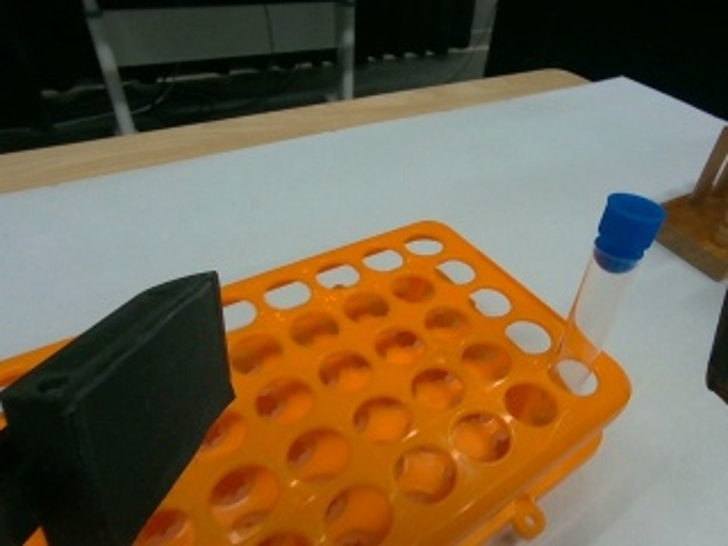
> how far is the orange rack at (394,437) from the blue cap at (633,217) in real life
Measure in mm.
97
> Any idea how wide the blue cap at (633,217) is? Measure in mm.
15
> The orange rack — depth? Measure in mm.
157
